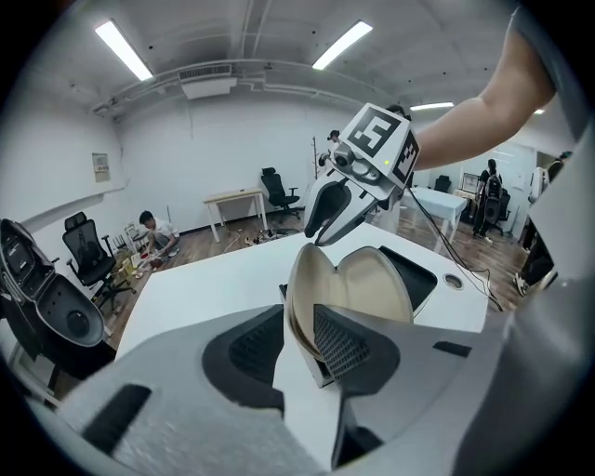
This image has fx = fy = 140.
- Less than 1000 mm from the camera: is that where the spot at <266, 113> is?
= No.
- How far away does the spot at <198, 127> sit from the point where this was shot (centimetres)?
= 218.7
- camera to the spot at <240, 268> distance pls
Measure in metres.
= 0.398
